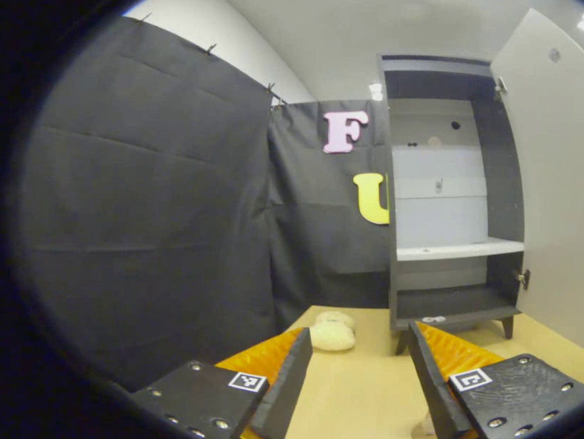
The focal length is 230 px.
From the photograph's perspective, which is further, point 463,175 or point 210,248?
point 210,248

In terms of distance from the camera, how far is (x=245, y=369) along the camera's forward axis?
3.60 inches

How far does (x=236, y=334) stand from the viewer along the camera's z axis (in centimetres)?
97.5

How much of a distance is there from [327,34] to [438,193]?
7.645 feet

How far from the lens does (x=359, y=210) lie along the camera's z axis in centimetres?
118.0

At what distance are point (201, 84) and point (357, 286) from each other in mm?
1428

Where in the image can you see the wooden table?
[361, 390]

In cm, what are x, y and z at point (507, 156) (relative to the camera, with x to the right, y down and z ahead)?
(58.6, -19.9, 39.9)

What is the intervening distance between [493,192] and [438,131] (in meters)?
0.331

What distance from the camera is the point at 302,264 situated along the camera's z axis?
1.226 meters

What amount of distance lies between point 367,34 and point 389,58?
1994 millimetres

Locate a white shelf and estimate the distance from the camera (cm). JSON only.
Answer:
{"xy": [459, 249], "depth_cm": 44.9}

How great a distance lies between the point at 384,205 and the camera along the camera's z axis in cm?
115.1

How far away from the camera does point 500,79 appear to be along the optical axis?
1.009 feet

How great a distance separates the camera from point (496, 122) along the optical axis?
16.63 inches

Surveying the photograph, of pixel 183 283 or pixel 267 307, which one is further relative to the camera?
pixel 267 307

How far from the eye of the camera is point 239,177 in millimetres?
1164

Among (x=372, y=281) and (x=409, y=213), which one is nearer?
(x=409, y=213)

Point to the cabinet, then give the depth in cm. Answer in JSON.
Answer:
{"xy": [446, 197], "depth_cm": 65.3}

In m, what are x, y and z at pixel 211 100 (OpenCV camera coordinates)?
(-0.452, -0.656, 0.976)
